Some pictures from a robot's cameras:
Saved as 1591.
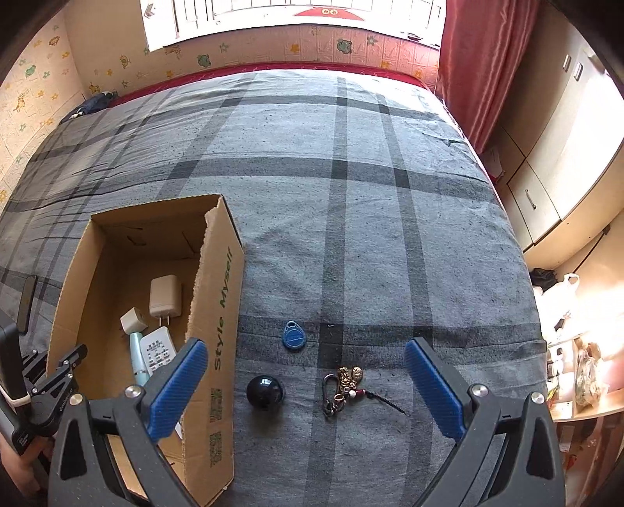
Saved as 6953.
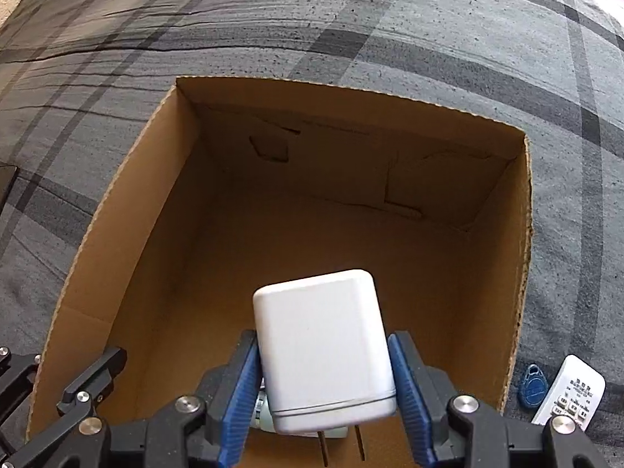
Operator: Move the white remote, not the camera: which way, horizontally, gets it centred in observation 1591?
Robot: right
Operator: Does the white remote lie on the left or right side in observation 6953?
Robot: right
